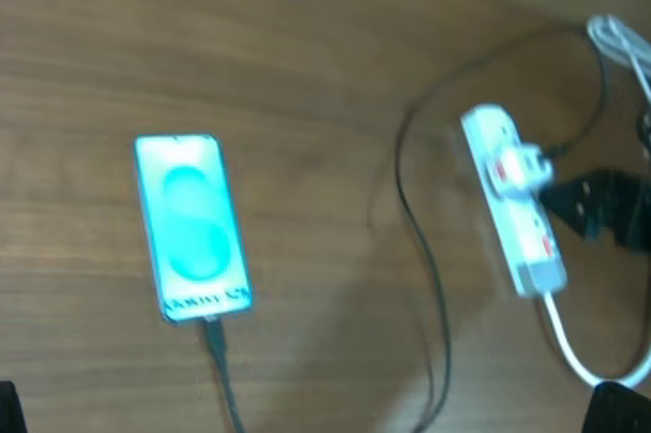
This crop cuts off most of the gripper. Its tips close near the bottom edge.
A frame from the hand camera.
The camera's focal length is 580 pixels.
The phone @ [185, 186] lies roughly 37 cm from the fingertips.
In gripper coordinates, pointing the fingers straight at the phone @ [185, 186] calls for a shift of 10 cm left and 11 cm down.
